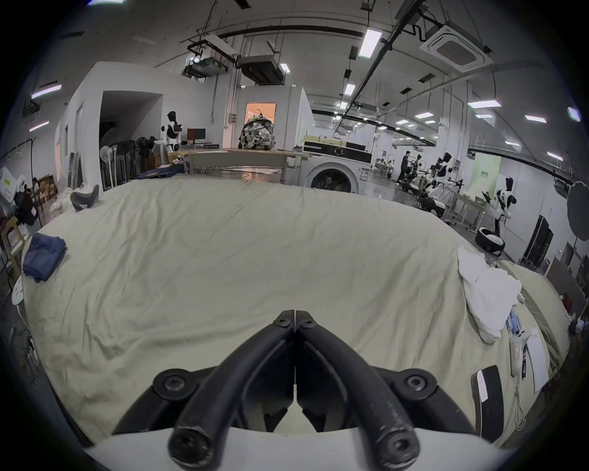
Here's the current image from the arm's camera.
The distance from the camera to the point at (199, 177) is 35.5 inches.
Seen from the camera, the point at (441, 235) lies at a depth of 22.3 inches.
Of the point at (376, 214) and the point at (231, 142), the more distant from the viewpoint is the point at (231, 142).
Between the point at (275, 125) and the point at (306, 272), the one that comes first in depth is the point at (306, 272).
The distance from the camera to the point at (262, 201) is 24.6 inches.
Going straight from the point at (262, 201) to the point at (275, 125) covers 242.4 inches.
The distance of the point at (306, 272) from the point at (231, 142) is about 269.1 inches.
